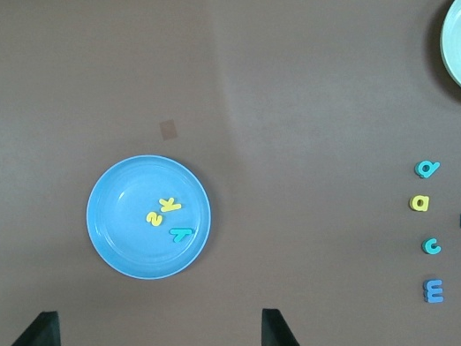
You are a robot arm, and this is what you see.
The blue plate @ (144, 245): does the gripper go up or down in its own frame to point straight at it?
Down.
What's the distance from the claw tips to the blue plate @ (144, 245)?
About 15.9 inches.
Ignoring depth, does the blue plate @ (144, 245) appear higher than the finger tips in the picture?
Yes.
